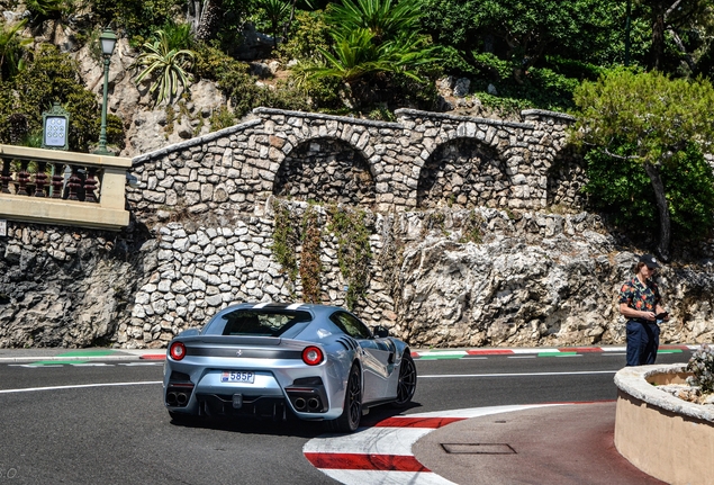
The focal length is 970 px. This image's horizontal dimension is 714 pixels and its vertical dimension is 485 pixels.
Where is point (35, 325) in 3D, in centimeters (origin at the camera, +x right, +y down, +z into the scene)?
(-663, 171, 1996)

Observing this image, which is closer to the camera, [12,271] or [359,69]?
[12,271]

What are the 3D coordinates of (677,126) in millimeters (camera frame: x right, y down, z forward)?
(7689, -2779, 23228)

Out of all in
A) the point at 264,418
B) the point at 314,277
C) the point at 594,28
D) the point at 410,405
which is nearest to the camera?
the point at 264,418

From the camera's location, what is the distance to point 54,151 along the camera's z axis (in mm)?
19987

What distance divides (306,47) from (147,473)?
2300 centimetres

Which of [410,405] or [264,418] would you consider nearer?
[264,418]

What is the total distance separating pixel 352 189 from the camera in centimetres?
2476

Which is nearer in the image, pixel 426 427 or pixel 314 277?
pixel 426 427

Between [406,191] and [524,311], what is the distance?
4310 mm

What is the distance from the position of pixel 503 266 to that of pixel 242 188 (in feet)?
21.4

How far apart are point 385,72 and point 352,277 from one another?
699cm

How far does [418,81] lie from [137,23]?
831 centimetres

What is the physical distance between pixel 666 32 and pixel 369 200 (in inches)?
740

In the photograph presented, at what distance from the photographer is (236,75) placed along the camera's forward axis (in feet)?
85.8

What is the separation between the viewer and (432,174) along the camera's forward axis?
82.9 ft

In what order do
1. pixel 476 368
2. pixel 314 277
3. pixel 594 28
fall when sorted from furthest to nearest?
pixel 594 28 → pixel 314 277 → pixel 476 368

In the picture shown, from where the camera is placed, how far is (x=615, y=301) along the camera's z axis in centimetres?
2406

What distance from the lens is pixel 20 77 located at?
996 inches

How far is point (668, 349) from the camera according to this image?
22763 mm

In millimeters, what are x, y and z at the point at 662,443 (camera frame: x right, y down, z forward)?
(2559, 1684, 8101)

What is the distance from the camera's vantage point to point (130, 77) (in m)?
26.9

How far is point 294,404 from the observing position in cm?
972
